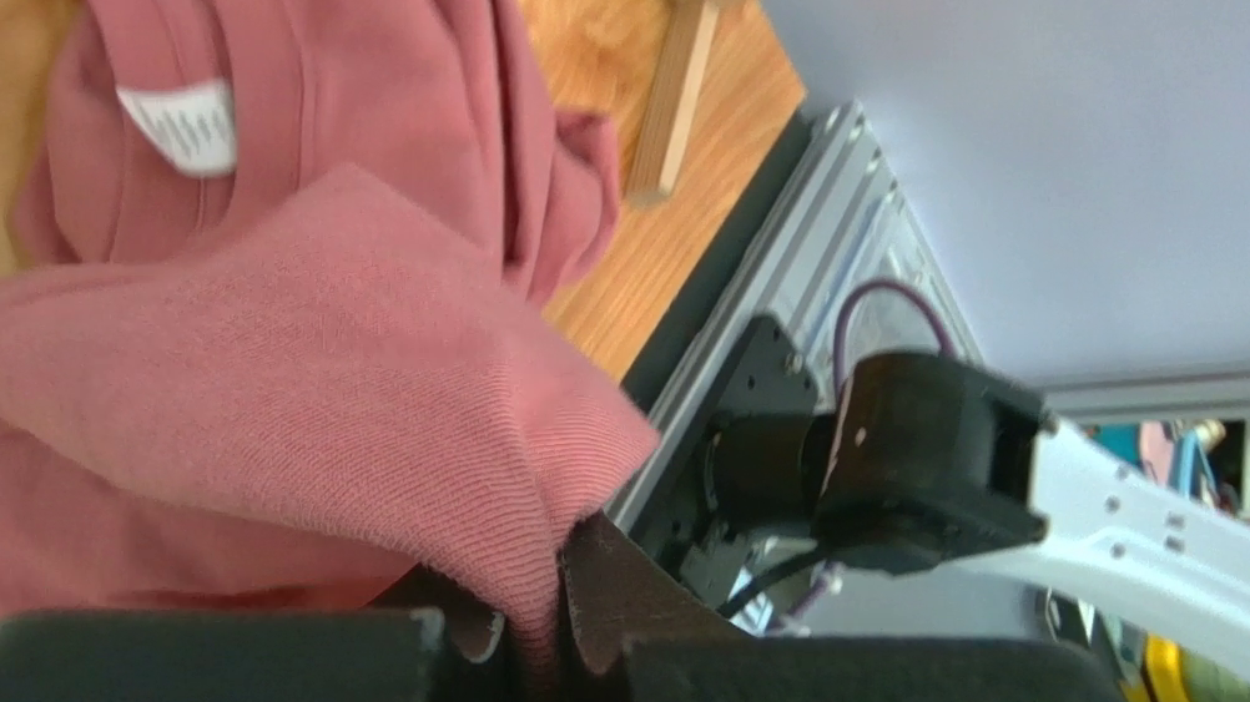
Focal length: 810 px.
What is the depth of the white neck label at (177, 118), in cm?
24.7
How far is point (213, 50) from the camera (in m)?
0.253
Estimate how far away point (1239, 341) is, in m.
0.555
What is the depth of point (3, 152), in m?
0.231
